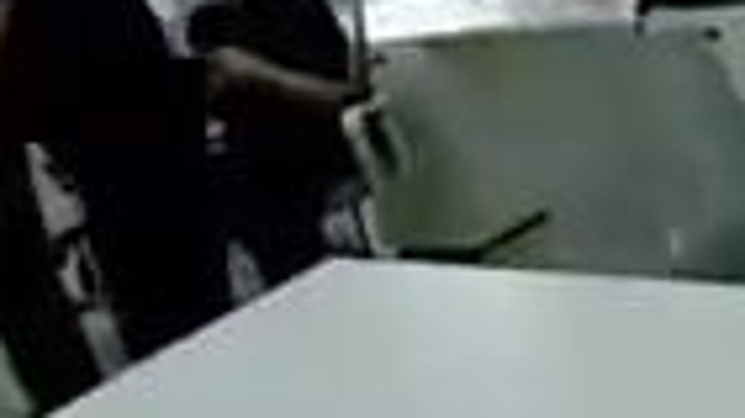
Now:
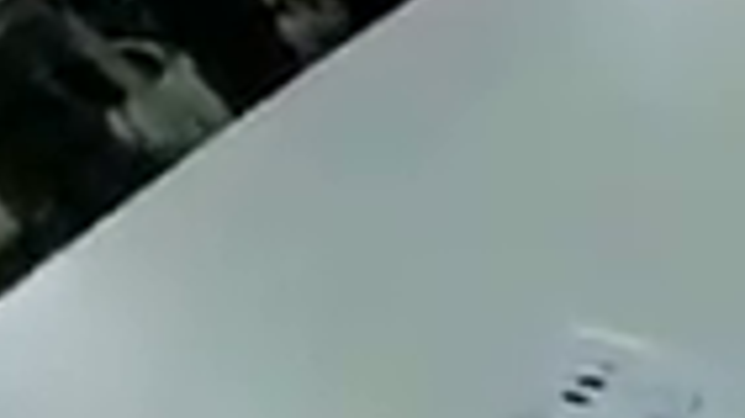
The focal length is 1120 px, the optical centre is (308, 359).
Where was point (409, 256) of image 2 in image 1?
out of view
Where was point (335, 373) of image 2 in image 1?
out of view
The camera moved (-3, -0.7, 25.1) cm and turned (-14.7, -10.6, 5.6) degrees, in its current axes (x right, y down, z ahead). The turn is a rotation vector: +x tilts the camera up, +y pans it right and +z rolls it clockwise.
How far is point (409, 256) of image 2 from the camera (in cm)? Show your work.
Match in image 1: out of view, so can't triangulate
Estimated depth ≈ 59.5 cm
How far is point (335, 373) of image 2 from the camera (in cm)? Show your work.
Match in image 1: out of view, so can't triangulate
Estimated depth ≈ 54.0 cm
